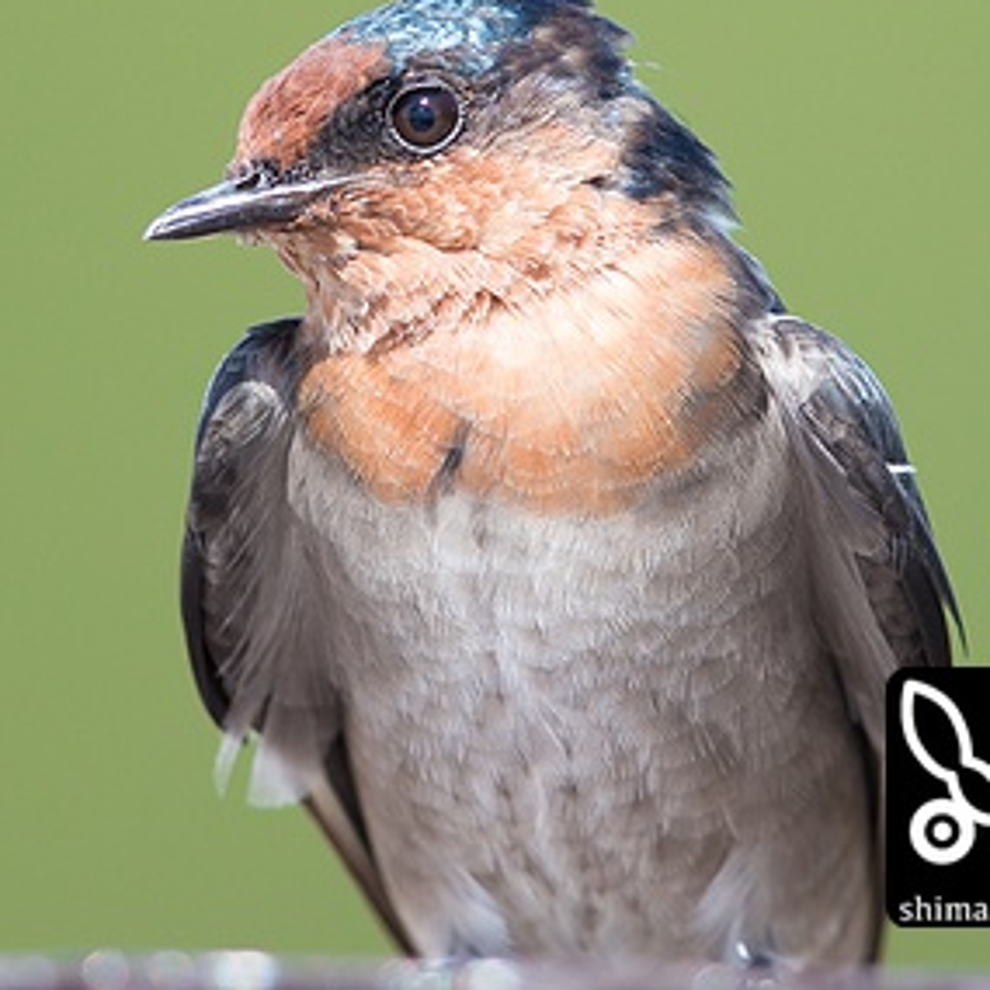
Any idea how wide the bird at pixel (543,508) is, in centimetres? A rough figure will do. about 4 cm
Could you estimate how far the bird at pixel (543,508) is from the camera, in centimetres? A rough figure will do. about 24 cm
